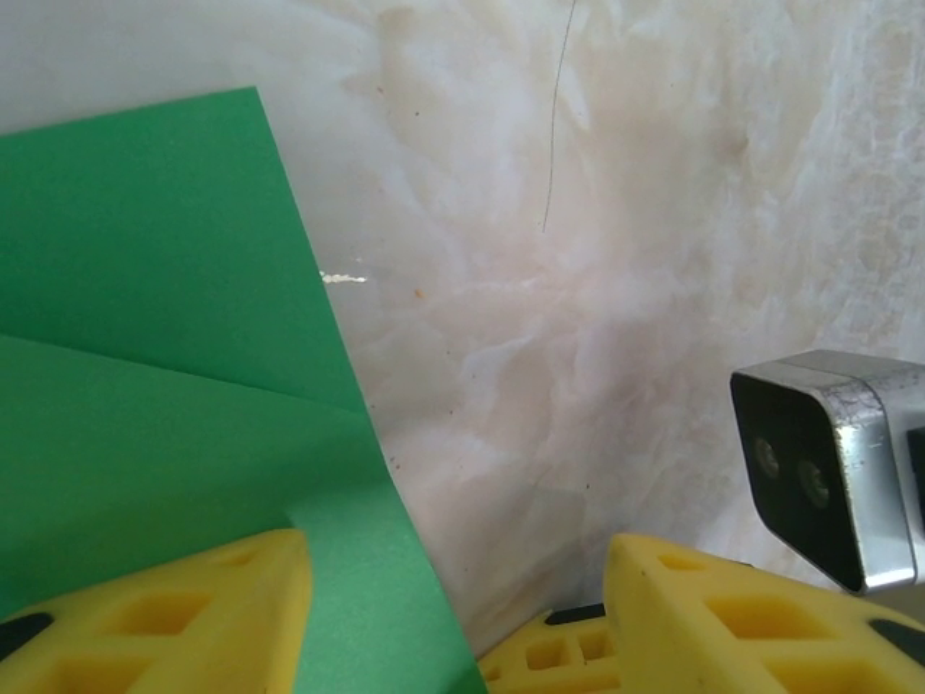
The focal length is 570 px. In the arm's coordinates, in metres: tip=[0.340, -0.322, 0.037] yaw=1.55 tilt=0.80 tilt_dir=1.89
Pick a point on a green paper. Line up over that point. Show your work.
Green paper: at (146, 360)
Where the gripper would land: (401, 525)
Error right in the picture ≈ -0.039 m
Error up in the picture ≈ 0.037 m
Picture right, in the arm's axes = (cos(yaw), sin(yaw)) = (cos(1.55), sin(1.55)) = (0.021, 1.000)
Picture up, in the arm's axes = (-sin(yaw), cos(yaw)) = (-1.000, 0.021)
Move = error right · picture right + error up · picture up = -0.039 · (0.021, 1.000) + 0.037 · (-1.000, 0.021) = (-0.038, -0.038) m
Goal = tip + move = (0.340, -0.322) + (-0.038, -0.038) = (0.302, -0.360) m
Length of the move = √((-0.038)² + (-0.038)²) = 0.054 m
Already lined up (within 0.02 m)? 0.054 ≥ 0.02, so no
